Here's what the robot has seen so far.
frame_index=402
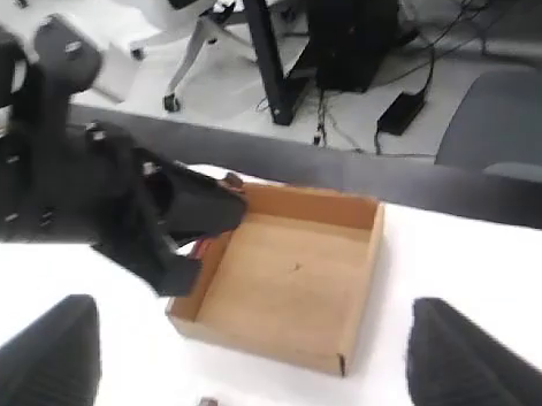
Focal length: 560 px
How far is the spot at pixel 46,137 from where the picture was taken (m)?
0.260 meters
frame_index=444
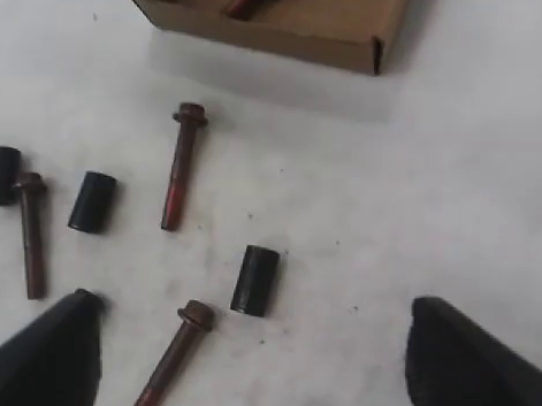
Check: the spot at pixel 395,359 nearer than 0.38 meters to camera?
Yes
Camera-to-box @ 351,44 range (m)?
0.288 meters
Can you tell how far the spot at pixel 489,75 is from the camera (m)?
0.302 meters
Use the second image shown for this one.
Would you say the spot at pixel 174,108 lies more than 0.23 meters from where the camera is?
Yes
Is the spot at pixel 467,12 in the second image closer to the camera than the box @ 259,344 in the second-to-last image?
Yes
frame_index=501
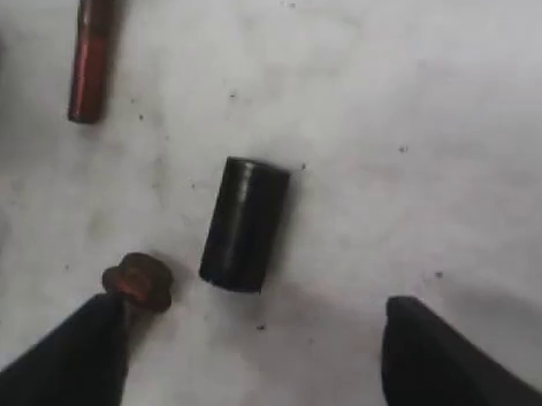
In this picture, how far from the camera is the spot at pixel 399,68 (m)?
0.153 meters
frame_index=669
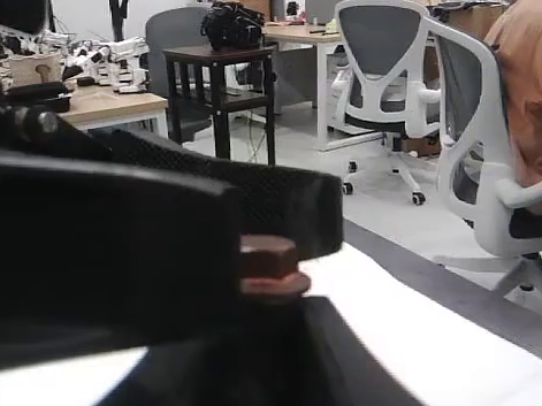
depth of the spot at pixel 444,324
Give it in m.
0.601 meters
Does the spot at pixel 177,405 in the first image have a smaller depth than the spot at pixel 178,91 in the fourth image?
Yes
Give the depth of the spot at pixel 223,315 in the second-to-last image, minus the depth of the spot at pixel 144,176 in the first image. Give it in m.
-0.139 meters
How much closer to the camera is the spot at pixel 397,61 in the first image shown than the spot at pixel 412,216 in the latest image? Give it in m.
0.821 meters
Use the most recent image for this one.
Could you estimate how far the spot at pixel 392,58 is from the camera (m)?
2.652 meters
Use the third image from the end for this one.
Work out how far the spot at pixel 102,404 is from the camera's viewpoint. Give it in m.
0.301 meters
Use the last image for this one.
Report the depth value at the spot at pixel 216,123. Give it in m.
2.184 meters
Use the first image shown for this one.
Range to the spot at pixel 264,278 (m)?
0.524 meters
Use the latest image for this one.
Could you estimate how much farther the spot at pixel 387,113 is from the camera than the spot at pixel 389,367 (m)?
2.254 meters
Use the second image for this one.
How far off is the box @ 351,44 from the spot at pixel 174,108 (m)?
0.115 meters
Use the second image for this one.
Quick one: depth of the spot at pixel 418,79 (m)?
0.310 meters
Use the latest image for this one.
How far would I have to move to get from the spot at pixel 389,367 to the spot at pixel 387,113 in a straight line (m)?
2.378 meters
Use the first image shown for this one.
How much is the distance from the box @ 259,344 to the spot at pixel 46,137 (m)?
0.258 meters
